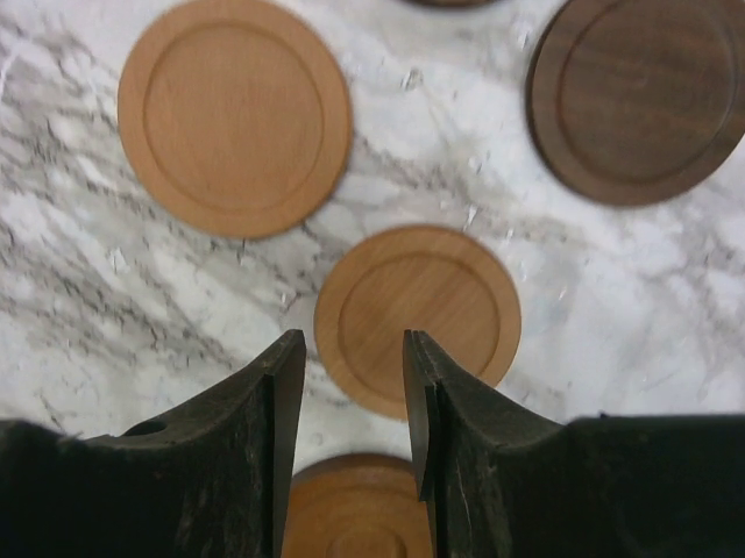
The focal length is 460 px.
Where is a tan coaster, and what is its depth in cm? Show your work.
Location: (431, 279)
Endpoints: (319, 353), (511, 282)
Span in the image = sqrt((511 - 319)^2 + (353 - 282)^2) = 205 px
True span: about 8.9 cm
Distance from the camera = focal length * true span / span in the image = 460 * 8.9 / 205 = 20.0 cm
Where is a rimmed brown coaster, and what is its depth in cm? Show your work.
Location: (236, 113)
Endpoints: (119, 118), (350, 118)
Span in the image = 350 - 119 = 231 px
True span: about 9.0 cm
Distance from the camera = focal length * true span / span in the image = 460 * 9.0 / 231 = 17.9 cm
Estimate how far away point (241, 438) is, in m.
0.075
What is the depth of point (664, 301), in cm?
20.3
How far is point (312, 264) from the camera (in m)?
0.197
